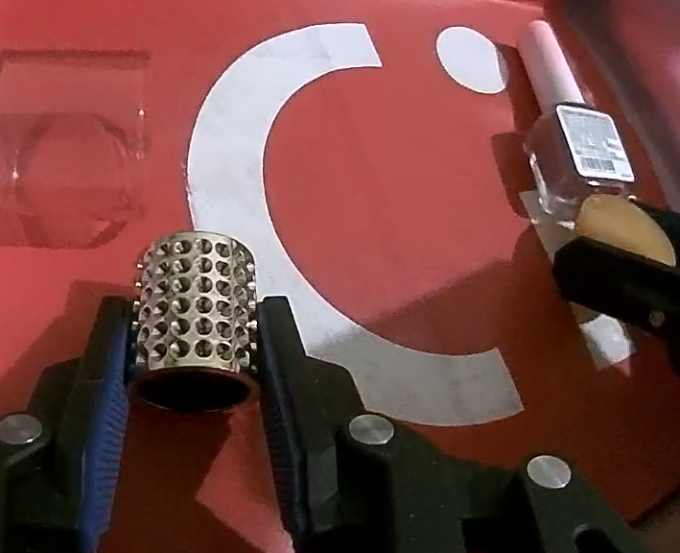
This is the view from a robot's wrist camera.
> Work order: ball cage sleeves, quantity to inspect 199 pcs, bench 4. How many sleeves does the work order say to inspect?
The work order says to inspect 199 pcs.
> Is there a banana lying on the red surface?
No, there is no banana on the red surface.
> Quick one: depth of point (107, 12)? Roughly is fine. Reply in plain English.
Looks like 6 inches.
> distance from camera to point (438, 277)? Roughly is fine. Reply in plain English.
It's about 7 inches away.
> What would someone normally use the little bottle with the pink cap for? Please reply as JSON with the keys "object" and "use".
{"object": "nail polish bottle", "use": "painting fingernails or toenails"}
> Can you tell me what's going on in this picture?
A black gripper is holding a dimpled metal cylinder over a red surface with white markings, with a pink-capped bottle and a clear piece of plastic or glass nearby.
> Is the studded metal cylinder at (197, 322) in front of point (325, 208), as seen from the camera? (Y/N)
Y
